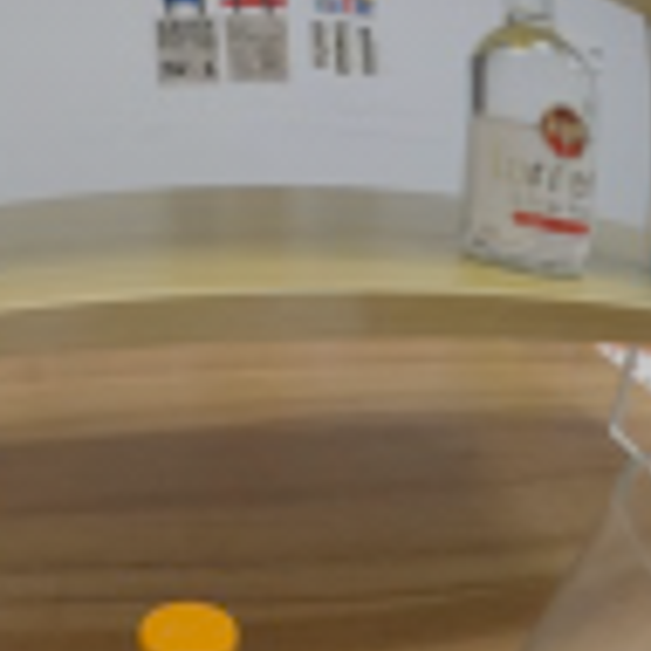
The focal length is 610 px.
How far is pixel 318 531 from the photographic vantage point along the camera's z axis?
289mm

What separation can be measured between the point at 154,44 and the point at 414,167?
0.937m

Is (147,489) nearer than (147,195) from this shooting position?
No

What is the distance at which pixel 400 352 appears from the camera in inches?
21.24

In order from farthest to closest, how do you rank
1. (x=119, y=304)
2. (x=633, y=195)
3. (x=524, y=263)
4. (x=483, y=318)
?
(x=633, y=195)
(x=524, y=263)
(x=483, y=318)
(x=119, y=304)

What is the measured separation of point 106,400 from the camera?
411 millimetres

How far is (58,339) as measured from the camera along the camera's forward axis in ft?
0.354

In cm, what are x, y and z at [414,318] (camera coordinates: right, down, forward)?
(1.9, -0.2, 12.7)

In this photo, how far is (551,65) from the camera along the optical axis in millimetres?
135

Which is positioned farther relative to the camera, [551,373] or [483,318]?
[551,373]

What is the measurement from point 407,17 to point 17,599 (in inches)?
82.27

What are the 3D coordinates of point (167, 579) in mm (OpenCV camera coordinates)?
(-69, 114, 245)

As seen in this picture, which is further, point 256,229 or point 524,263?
point 256,229

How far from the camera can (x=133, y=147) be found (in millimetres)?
1765

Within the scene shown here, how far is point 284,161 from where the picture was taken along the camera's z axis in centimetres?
191.3

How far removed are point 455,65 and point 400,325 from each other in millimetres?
2114

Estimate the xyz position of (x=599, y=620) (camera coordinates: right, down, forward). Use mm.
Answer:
(52, 47, 89)

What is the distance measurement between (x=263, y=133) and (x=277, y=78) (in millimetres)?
194

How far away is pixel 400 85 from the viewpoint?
1.931 meters

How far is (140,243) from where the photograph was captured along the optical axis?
6.29 inches

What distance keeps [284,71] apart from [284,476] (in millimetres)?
1745

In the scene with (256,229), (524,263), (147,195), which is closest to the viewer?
(524,263)

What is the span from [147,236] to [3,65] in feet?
6.064
